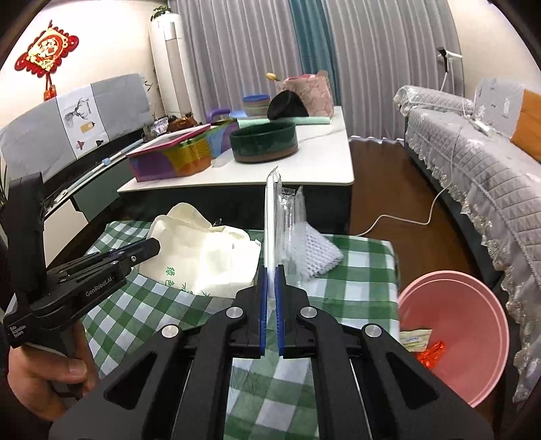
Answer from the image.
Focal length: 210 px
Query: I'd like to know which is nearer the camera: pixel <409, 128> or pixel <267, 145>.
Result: Of pixel <409, 128> and pixel <267, 145>, the camera is closer to pixel <267, 145>.
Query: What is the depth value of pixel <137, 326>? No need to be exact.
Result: The camera sees pixel <137, 326> at a depth of 24 centimeters.
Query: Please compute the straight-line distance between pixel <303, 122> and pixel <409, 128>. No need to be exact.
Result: Measured point to point, pixel <303, 122> and pixel <409, 128> are 106 centimeters apart.
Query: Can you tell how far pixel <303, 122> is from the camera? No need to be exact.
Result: The estimated depth of pixel <303, 122> from the camera is 65 centimeters.
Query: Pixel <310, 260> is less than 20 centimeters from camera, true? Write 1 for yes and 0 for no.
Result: 0
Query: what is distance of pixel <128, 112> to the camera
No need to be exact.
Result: The picture puts pixel <128, 112> at a depth of 122 centimeters.
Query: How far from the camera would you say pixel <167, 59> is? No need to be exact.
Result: Pixel <167, 59> is at a depth of 133 centimeters.
